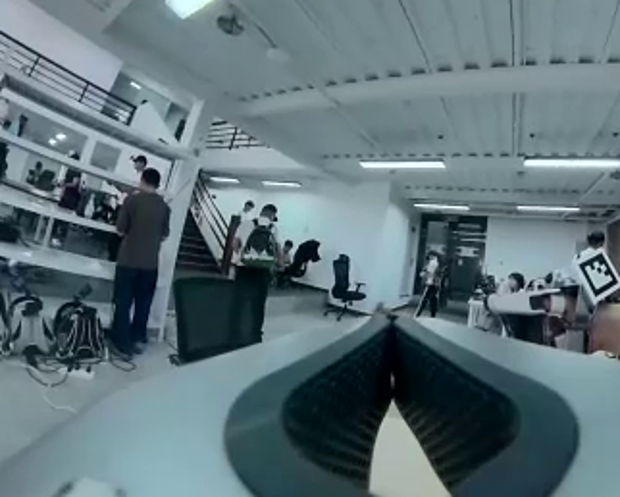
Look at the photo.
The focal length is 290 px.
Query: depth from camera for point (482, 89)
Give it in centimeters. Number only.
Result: 181.6
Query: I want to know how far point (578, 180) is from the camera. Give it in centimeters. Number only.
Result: 316.4
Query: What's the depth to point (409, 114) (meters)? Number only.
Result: 2.881
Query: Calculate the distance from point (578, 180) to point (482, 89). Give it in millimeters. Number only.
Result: 3061
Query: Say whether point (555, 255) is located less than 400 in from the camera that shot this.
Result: Yes
